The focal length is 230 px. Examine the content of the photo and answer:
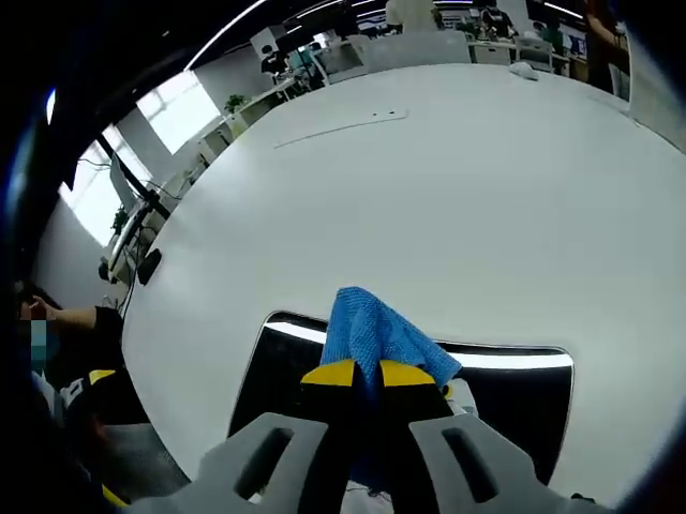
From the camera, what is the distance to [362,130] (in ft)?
1.114

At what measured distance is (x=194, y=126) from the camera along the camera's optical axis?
129.47 inches

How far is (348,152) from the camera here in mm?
302

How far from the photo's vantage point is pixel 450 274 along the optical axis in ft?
0.495

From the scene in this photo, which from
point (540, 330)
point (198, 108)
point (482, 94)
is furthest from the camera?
point (198, 108)

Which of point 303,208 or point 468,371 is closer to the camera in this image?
point 468,371

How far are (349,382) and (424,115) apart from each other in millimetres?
395

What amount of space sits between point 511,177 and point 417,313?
0.574ft

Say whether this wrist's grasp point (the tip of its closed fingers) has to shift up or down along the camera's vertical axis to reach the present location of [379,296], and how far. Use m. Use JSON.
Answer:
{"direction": "up", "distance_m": 0.030}

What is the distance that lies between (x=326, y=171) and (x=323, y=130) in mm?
185

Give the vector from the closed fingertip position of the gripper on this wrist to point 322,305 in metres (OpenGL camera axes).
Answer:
(-0.037, 0.020, -0.044)

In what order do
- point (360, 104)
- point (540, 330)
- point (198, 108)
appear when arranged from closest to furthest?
point (540, 330), point (360, 104), point (198, 108)

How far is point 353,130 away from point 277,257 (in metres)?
0.273

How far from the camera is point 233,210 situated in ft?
1.096

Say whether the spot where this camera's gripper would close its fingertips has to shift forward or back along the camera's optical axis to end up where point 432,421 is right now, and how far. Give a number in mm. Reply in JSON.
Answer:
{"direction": "back", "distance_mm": 72}

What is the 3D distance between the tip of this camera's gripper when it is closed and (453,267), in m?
0.083

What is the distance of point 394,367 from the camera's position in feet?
0.306

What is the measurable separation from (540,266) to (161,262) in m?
0.635

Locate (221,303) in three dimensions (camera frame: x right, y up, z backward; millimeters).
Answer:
(-150, -48, -216)

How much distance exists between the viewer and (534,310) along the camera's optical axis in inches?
4.44

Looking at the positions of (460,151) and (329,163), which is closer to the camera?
(460,151)

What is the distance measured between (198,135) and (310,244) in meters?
5.371

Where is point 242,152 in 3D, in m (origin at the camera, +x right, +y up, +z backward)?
(-0.336, 0.323, -0.557)

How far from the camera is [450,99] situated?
0.337m

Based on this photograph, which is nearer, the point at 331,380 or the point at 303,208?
the point at 331,380

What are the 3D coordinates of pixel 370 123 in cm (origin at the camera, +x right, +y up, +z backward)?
(2.7, 24.3, -34.7)

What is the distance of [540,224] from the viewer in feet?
0.467
